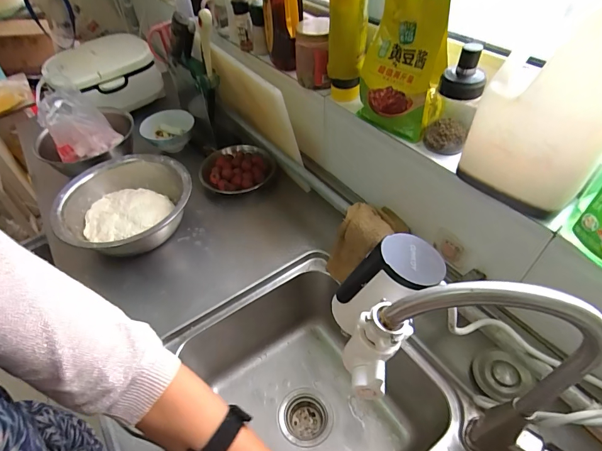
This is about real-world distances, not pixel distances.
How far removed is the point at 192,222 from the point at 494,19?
1118 mm

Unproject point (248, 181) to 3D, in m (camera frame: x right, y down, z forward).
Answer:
(-0.151, -0.124, 1.021)

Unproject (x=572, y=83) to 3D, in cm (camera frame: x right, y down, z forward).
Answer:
(30.4, -15.9, 43.8)

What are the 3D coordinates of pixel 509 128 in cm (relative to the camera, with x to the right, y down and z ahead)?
(26.4, -12.3, 48.9)

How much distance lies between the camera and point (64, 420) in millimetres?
469

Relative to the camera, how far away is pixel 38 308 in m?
0.248

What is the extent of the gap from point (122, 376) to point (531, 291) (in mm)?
338

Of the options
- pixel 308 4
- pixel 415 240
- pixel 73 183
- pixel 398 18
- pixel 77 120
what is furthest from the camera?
pixel 308 4

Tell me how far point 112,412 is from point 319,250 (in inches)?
21.60

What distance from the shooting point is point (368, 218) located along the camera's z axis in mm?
680

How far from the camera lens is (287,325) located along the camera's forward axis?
2.854ft

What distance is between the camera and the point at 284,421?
2.473 feet

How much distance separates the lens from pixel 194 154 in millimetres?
1164

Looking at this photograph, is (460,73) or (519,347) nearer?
(519,347)

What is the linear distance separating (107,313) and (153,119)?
1.056m

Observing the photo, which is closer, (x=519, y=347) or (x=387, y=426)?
(x=519, y=347)

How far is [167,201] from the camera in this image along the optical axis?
915 millimetres

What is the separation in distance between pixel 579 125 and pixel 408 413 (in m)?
0.613

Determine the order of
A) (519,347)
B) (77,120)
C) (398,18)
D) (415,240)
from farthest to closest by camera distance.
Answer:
(77,120) > (398,18) > (519,347) > (415,240)

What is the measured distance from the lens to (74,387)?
0.279 meters

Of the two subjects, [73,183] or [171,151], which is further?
[171,151]

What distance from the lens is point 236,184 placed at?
98.0 centimetres

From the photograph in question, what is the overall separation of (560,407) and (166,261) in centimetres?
75.0
